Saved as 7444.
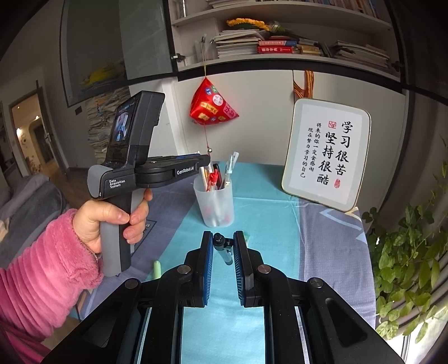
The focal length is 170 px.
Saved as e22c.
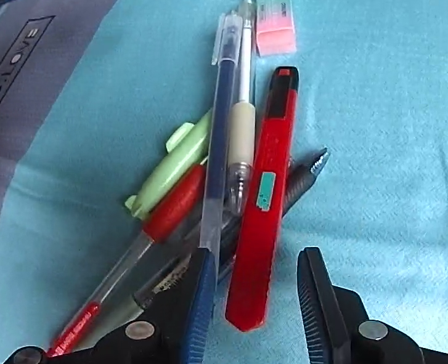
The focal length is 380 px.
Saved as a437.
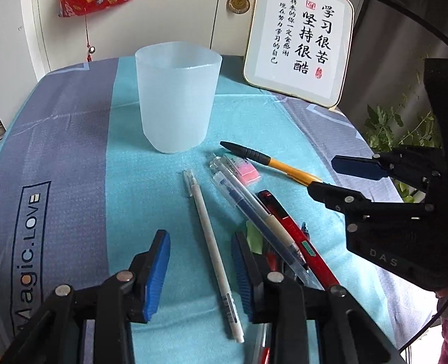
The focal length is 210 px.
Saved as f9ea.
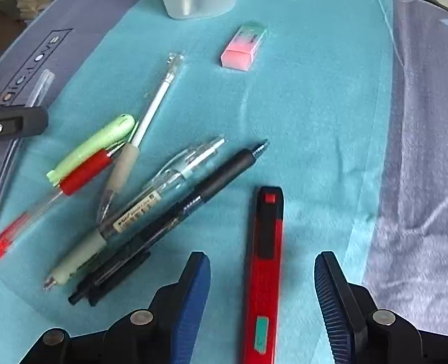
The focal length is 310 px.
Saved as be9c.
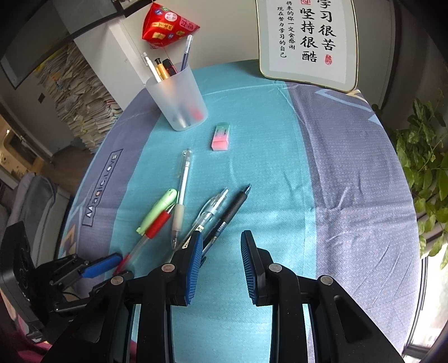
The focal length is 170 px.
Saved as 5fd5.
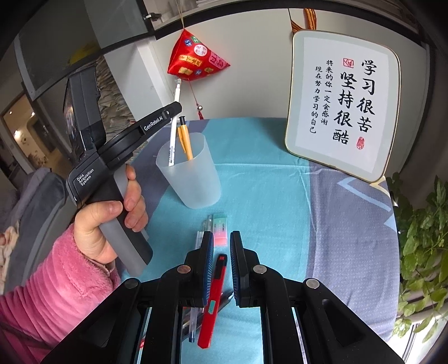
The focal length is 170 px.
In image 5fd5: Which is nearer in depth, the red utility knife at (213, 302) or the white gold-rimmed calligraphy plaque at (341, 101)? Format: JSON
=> {"result": "red utility knife"}
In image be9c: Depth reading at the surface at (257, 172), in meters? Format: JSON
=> {"result_m": 0.191}
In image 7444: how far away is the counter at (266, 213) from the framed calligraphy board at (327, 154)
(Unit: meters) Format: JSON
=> {"result_m": 0.196}
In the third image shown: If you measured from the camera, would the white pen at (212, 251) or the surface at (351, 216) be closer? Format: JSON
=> {"result": "surface at (351, 216)"}
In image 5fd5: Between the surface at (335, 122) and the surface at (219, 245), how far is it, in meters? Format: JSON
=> {"result_m": 0.260}
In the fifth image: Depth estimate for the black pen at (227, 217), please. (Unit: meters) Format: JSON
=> {"result_m": 0.166}
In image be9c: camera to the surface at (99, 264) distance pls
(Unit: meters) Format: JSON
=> {"result_m": 0.156}
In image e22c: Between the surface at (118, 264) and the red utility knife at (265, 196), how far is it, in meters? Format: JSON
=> {"result_m": 0.073}
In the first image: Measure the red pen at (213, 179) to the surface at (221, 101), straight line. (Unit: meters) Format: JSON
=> {"result_m": 0.450}
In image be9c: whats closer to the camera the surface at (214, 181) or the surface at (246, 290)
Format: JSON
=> {"result": "surface at (246, 290)"}
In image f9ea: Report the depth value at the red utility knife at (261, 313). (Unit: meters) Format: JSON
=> {"result_m": 0.125}
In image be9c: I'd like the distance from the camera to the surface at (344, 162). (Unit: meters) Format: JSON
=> {"result_m": 0.165}
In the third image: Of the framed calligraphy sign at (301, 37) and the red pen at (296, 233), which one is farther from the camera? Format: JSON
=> {"result": "framed calligraphy sign"}
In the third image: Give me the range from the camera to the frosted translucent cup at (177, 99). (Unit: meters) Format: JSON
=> {"result_m": 0.160}
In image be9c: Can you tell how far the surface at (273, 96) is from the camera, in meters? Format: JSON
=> {"result_m": 0.250}
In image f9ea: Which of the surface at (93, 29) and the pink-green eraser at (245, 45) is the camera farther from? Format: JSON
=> {"result": "surface at (93, 29)"}
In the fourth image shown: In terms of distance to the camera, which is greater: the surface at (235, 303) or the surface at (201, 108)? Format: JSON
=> {"result": "surface at (201, 108)"}
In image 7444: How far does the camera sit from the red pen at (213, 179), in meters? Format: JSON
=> {"result_m": 0.277}
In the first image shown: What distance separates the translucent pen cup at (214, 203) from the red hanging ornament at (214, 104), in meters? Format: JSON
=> {"result_m": 0.432}
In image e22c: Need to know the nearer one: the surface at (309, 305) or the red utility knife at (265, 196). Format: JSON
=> {"result": "surface at (309, 305)"}
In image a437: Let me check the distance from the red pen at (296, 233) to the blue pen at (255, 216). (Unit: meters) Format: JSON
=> {"result_m": 0.040}
